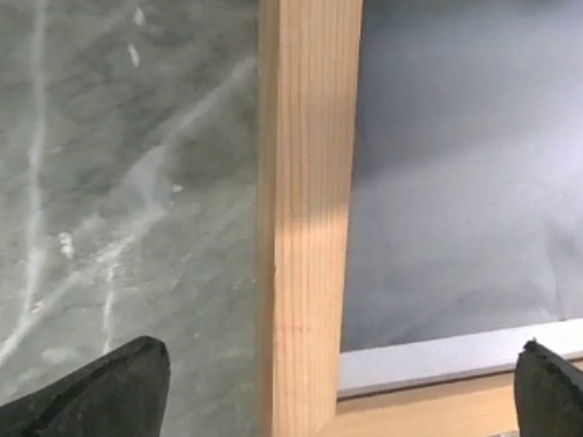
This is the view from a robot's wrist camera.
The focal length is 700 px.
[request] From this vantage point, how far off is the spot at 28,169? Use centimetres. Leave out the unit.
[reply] 18.2
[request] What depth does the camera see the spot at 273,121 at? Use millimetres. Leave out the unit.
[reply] 183
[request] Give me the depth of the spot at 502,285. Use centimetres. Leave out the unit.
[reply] 22.8
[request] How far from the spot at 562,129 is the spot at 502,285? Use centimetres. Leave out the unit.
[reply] 5.4
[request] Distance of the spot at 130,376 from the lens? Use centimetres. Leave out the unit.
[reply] 12.7
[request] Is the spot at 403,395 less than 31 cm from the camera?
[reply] yes
